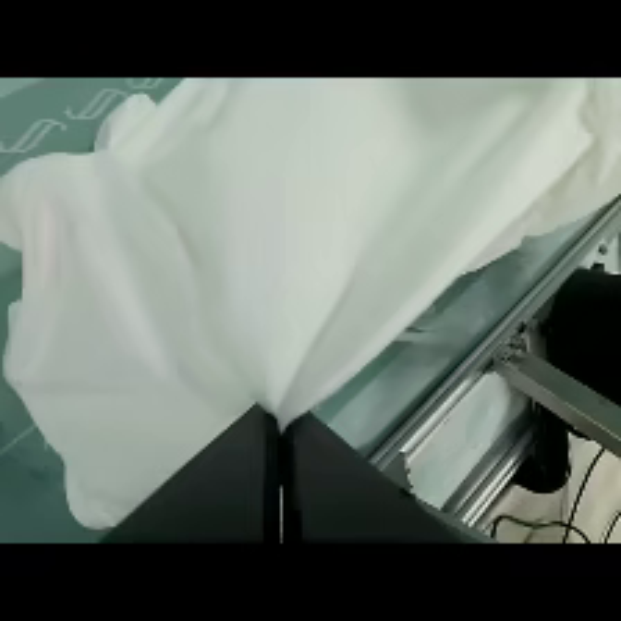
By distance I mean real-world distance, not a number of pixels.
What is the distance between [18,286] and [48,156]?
5.9cm

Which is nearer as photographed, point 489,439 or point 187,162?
point 187,162

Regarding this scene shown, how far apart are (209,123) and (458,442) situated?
1.173 ft

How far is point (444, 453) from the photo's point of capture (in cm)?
55.2

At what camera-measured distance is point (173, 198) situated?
32.5 centimetres

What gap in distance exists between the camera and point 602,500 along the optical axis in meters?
0.801

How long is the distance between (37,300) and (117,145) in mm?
80

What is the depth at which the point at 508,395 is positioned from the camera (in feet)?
1.971

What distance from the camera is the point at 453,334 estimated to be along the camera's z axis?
0.525 metres

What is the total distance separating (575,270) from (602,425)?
0.182 metres

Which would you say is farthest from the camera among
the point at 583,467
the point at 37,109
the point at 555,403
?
the point at 583,467

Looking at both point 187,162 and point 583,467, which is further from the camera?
point 583,467

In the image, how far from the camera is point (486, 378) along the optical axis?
1.826ft

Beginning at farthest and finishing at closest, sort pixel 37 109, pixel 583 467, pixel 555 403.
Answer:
1. pixel 583 467
2. pixel 555 403
3. pixel 37 109

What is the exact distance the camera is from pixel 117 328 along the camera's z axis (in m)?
0.313

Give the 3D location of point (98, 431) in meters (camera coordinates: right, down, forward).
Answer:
(-0.090, 0.052, 0.314)

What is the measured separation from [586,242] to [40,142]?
20.73 inches

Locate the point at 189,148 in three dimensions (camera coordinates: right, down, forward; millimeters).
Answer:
(-49, -85, 328)

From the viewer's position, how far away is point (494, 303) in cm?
55.8

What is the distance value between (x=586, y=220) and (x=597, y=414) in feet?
0.767

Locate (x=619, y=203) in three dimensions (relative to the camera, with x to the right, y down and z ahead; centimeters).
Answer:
(33.5, -12.0, 67.6)

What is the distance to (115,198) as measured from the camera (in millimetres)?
310

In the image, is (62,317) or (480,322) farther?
(480,322)
